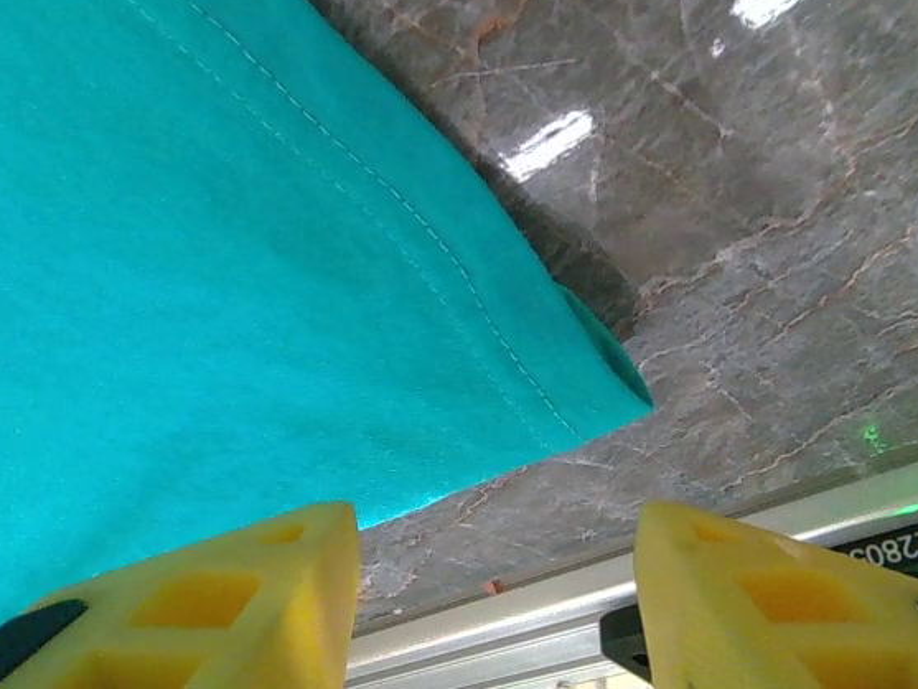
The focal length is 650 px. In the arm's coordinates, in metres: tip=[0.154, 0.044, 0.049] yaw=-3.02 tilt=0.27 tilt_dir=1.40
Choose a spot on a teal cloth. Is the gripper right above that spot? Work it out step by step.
Teal cloth: pixel (251, 300)
Where the gripper would land: (511, 361)
Gap right in the image ~ -0.047 m
Gap up in the image ~ 0.011 m
Image right, in the arm's axes = (cos(yaw), sin(yaw)) = (cos(-3.02), sin(-3.02)) = (-0.993, -0.121)
Image up, in the arm's axes = (-sin(yaw), cos(yaw)) = (0.121, -0.993)
Move = gap right * image right + gap up * image up = -0.047 * (-0.993, -0.121) + 0.011 * (0.121, -0.993) = (0.048, -0.005) m
New position = tip + move = (0.154, 0.044) + (0.048, -0.005) = (0.202, 0.039) m
Length of the move = sqrt(0.048**2 + (-0.005)**2) = 0.048 m
Lined up (within 0.02 m)? 0.048 >= 0.02, so no
